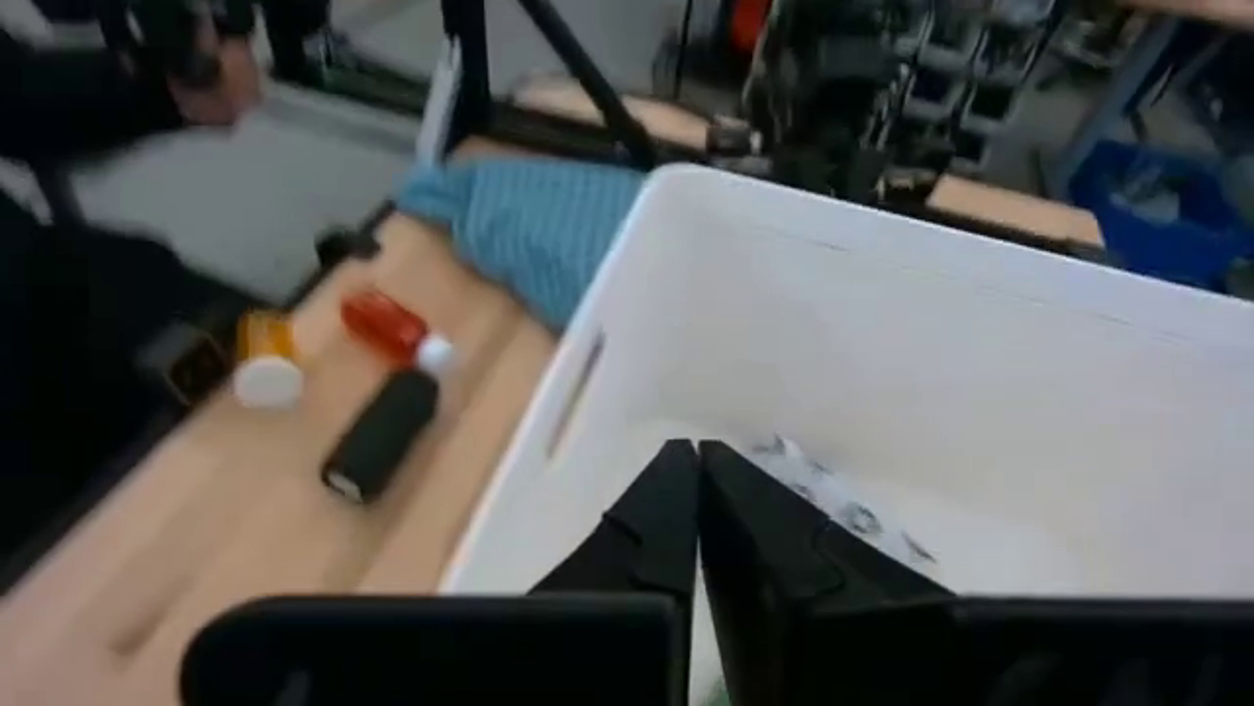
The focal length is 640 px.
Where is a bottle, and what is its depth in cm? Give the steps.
Pixel: (381, 322)
Edge pixels: (382, 352), (411, 312)
Size in the image = √((411 − 382)² + (352 − 312)²) = 49 px
True size ≈ 3.9 cm
Distance = focal length × true size / size in the image = 640 × 3.9 / 49 = 50.9 cm
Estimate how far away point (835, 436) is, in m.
0.46
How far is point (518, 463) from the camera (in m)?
0.24
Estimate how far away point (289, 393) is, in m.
0.47
